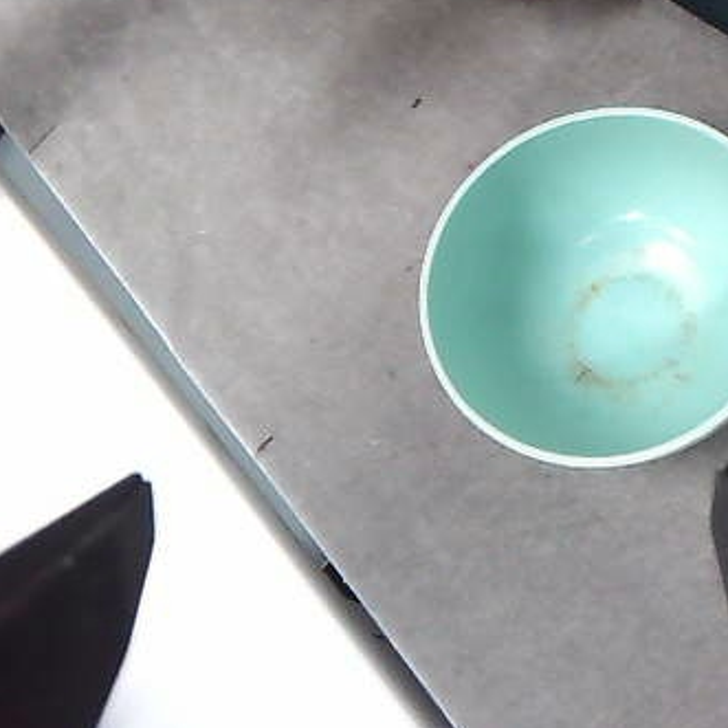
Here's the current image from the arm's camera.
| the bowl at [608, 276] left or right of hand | Right. |
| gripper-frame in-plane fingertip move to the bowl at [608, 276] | Right 0.065 m, then down 0.066 m. |
